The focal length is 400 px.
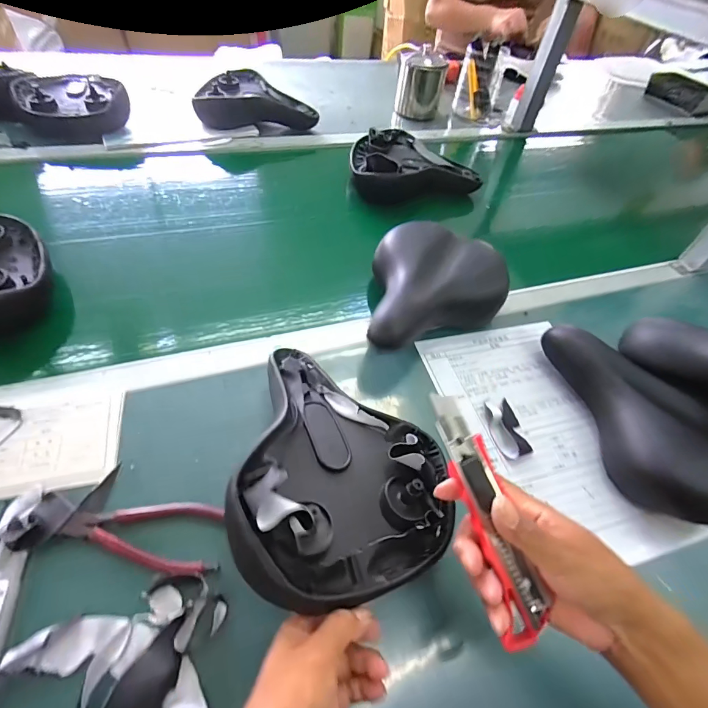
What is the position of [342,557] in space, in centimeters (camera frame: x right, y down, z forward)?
(-0.9, 14.8, 28.9)

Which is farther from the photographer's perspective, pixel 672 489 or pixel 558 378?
pixel 558 378

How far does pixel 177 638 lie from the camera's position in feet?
0.952

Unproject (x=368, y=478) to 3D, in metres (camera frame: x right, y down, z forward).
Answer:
(0.012, 0.107, 0.340)

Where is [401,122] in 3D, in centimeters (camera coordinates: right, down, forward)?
(12.4, -60.7, 103.9)

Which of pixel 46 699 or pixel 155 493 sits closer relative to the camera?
pixel 46 699

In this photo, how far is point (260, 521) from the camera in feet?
0.831

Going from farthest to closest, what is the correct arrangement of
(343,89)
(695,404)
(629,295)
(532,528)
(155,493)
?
(343,89), (629,295), (695,404), (155,493), (532,528)

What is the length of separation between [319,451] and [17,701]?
26.2 cm

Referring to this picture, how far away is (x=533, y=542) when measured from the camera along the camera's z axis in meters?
0.243

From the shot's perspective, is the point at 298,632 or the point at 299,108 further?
the point at 299,108

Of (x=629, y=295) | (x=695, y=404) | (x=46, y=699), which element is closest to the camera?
(x=46, y=699)

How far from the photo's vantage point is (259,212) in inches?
27.52

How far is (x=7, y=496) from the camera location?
0.346 meters

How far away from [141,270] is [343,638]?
610mm

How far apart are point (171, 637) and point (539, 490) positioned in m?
0.352

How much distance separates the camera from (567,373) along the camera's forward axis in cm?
48.7

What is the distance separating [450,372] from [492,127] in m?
0.843

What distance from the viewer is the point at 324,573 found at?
27.8 centimetres

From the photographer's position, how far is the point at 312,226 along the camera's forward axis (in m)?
0.757

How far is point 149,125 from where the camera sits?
0.846 m

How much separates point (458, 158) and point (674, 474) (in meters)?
1.060

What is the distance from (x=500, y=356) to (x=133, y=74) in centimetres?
108.1
